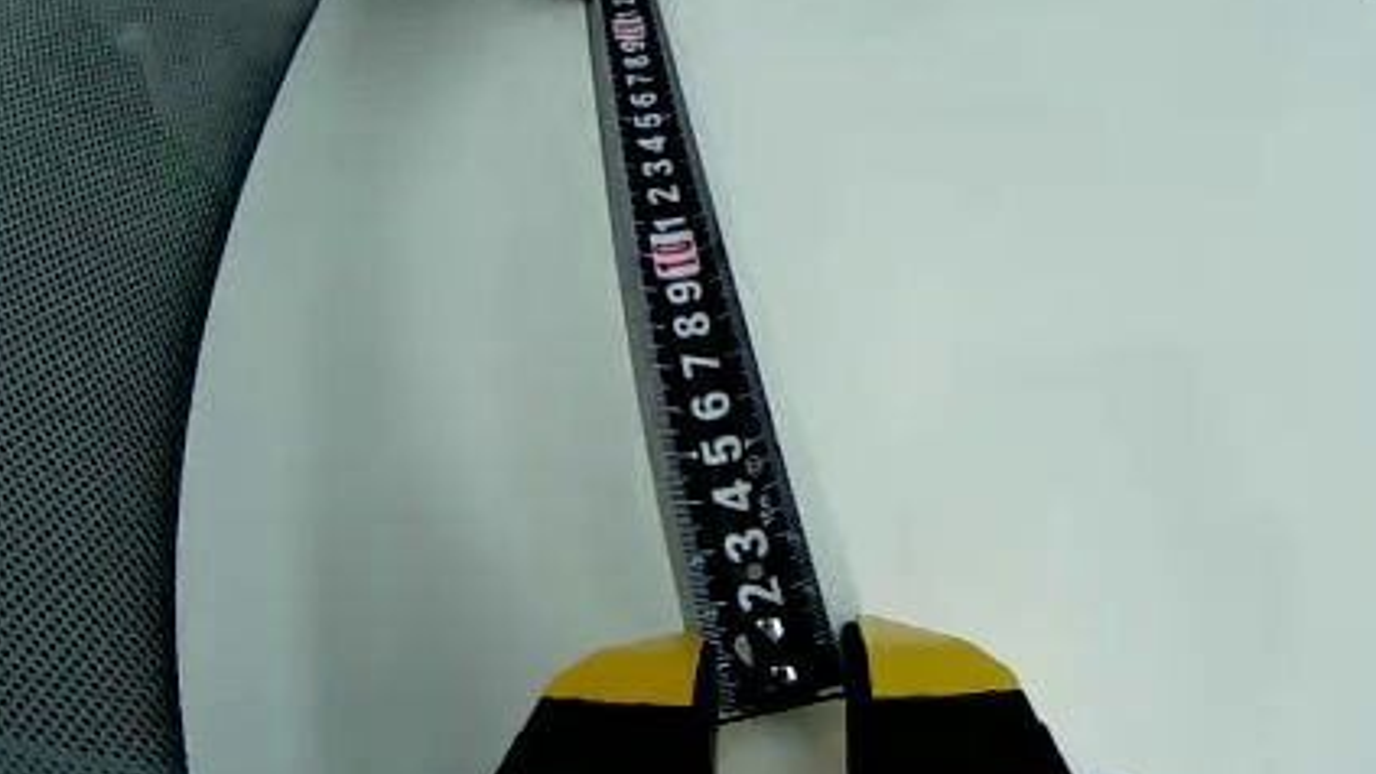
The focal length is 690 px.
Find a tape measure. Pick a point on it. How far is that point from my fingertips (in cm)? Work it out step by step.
Where the fingertips would meet: pixel (782, 623), depth ≈ 12.5 cm
Tape measure: pixel (730, 518), depth ≈ 12.8 cm
Forward = object depth - fingertip depth = 12.8 - 12.5 = 0.3 cm
Right of the fingertips ≈ -1.0 cm
Down from the fingertips ≈ -2.1 cm
Total distance = √(forward² + right² + down²) = √(0.3² + (-1.0)² + (-2.1)²) = 2.3 cm
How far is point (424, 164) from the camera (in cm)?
20.6
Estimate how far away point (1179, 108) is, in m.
0.197
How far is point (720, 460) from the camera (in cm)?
13.4
